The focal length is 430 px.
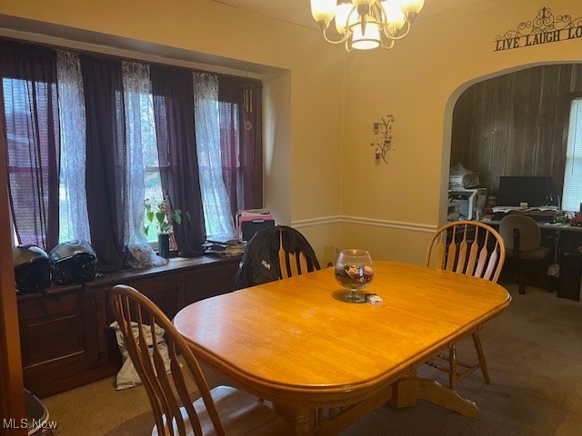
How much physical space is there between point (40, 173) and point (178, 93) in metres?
1.16

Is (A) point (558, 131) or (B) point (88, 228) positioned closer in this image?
(B) point (88, 228)

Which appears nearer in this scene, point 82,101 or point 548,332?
point 82,101

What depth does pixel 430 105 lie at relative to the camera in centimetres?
351

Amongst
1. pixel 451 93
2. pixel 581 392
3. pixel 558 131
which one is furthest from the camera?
pixel 558 131

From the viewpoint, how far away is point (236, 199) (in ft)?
12.5

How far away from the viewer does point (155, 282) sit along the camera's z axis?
9.62ft

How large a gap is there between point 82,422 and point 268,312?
1378 millimetres

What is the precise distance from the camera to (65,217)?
2885 mm

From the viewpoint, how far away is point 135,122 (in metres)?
3.10

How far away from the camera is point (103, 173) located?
2.96 meters

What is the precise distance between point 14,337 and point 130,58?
2.28 metres

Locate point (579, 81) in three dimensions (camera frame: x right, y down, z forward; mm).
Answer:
(3320, -1574, 4898)

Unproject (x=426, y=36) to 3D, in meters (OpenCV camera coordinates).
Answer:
(1.11, -1.48, 3.48)

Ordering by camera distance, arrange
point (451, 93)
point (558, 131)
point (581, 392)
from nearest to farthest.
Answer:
point (581, 392)
point (451, 93)
point (558, 131)

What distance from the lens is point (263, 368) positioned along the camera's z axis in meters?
1.26

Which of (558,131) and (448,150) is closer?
(448,150)

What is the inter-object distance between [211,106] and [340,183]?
1448 millimetres

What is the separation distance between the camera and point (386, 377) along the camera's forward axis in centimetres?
124

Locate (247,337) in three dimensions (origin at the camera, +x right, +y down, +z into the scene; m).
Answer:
(-0.15, 0.41, 1.48)

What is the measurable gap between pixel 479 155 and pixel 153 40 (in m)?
4.58

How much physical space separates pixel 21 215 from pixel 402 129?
116 inches

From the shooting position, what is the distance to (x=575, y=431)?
220 cm
